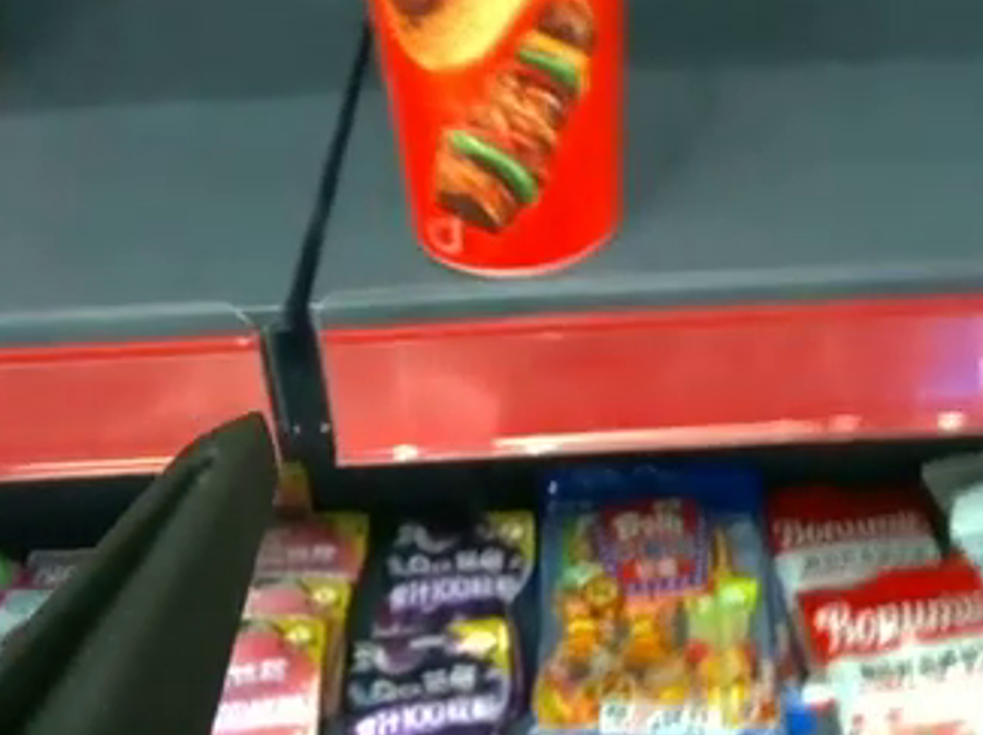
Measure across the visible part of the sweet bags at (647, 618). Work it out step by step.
Actual size ≈ 15.0 cm
Edge pixels: (542, 618), (772, 618)
Size in the image = 772 - 542 = 230 px
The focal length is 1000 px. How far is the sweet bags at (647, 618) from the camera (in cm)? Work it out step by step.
Depth = focal length · actual size / size in the image = 1000 · 15.0 / 230 = 65.2 cm
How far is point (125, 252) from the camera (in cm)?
30.8
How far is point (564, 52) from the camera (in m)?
0.246
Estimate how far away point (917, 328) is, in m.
0.281
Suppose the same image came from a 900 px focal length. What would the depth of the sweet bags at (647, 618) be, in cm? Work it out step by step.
Depth = focal length · actual size / size in the image = 900 · 15.0 / 230 = 58.7 cm
